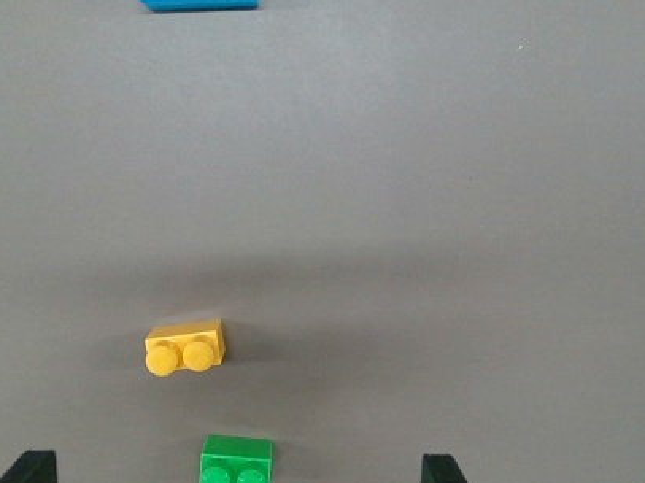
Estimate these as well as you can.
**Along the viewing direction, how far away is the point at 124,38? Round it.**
approx. 51cm

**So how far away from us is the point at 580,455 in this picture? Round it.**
approx. 60cm

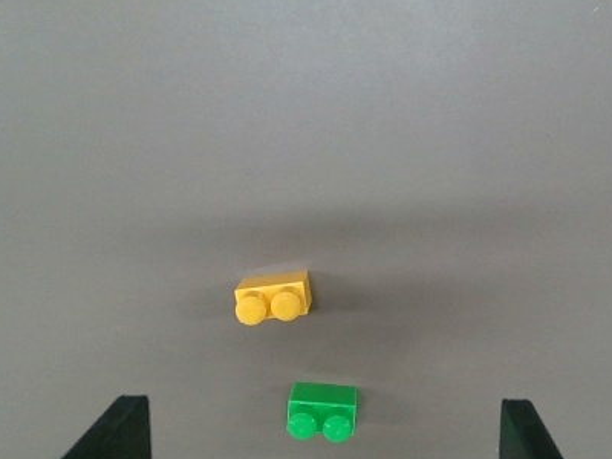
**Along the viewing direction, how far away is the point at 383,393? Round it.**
approx. 59cm

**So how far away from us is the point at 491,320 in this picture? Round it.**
approx. 56cm

